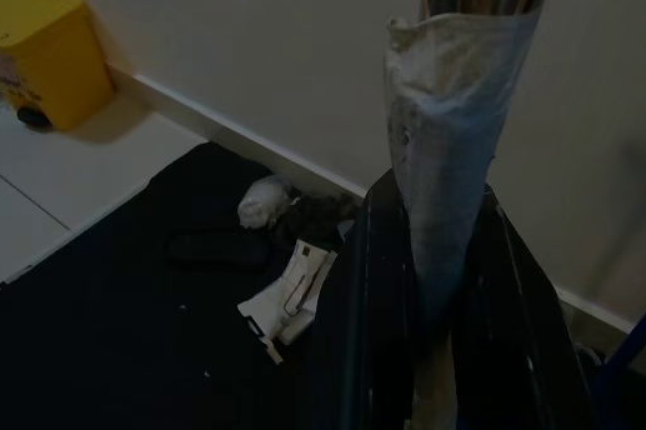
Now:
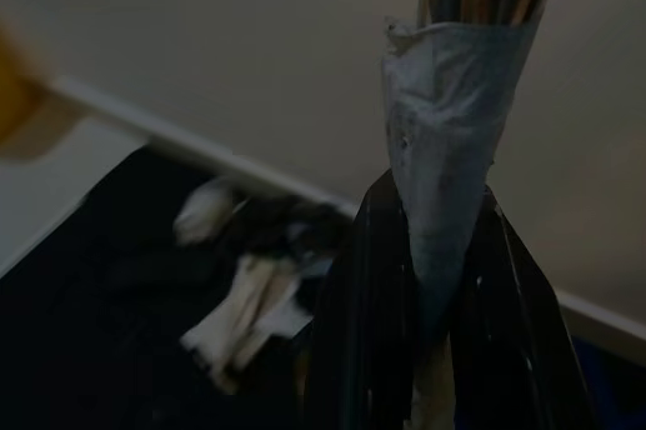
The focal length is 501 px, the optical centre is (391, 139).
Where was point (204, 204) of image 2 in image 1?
[263, 195]
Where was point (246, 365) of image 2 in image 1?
[292, 340]
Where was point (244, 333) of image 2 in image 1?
[294, 310]
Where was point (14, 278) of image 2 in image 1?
[85, 242]
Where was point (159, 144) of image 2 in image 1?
[223, 139]
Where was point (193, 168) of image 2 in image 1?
[255, 162]
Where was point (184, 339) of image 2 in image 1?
[237, 311]
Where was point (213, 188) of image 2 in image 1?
[271, 182]
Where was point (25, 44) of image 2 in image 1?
[119, 39]
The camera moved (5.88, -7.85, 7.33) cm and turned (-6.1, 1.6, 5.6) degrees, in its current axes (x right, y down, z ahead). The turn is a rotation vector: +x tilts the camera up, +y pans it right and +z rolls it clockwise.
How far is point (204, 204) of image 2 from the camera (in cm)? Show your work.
Same point in image 1: (263, 195)
Lens distortion: small
With the camera's turn undone = (263, 195) rotated by (6.1, -1.6, -5.6) degrees = (253, 155)
Disparity in x = 253 − 204 = 49 px
Pixels from centre = 253 − 391 = -138 px
Depth = (focal length × move right − pixels from centre × move ahead) / disparity = (501 × 5.88 − (-138) × 7.33) / 49 = (2945.88 − (-1011.54)) / 49 = 3957.42 / 49 = 80.8 cm
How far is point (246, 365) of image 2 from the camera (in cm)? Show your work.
Same point in image 1: (292, 340)
Lens distortion: small
With the camera's turn undone = (292, 340) rotated by (6.1, -1.6, -5.6) degrees = (298, 290)
Disparity in y = 290 − 365 = -75 px
Pixels from centre = 290 − 139 = 151 px
Depth = (focal length × move down − pixels from centre × move ahead) / disparity = (501 × (-7.85) − 151 × 7.33) / (-75) = (-3932.85 − 1106.83) / (-75) = -5039.68 / (-75) = 67.2 cm
